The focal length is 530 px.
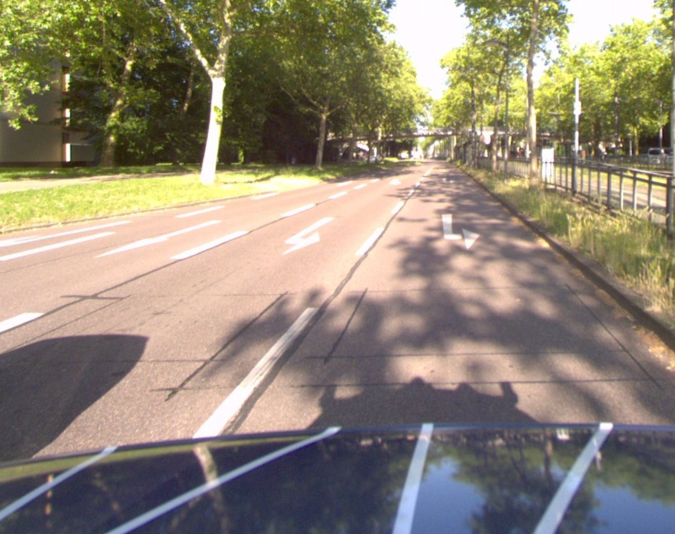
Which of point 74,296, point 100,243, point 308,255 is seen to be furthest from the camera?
point 100,243

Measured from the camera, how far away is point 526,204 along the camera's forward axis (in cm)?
1234

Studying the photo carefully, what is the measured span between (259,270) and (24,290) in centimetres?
307

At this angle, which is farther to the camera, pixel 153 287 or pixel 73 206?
pixel 73 206

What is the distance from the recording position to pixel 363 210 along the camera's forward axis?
53.2 ft

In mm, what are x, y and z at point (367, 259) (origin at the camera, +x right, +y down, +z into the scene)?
(542, -143, 8847)

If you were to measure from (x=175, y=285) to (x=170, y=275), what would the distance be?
78 cm

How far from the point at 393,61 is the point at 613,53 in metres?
16.9

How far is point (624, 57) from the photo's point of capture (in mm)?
33886

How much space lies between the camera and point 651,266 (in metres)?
5.80

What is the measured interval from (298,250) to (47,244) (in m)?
5.70

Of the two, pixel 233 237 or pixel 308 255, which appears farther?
pixel 233 237

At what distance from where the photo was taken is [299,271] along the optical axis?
833cm

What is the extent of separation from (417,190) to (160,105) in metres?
23.3

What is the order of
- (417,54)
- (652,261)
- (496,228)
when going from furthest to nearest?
(417,54) > (496,228) > (652,261)

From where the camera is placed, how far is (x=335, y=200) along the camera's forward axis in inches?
791

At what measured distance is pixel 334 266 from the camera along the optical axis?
8546mm

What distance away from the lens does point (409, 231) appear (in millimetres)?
11564

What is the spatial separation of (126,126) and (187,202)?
825 inches

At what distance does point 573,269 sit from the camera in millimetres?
6593

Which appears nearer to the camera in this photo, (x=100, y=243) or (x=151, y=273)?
(x=151, y=273)

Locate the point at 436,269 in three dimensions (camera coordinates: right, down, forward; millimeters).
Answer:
(1489, 31, 7757)

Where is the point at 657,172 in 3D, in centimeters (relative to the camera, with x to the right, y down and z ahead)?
(1772, -492, 2634)
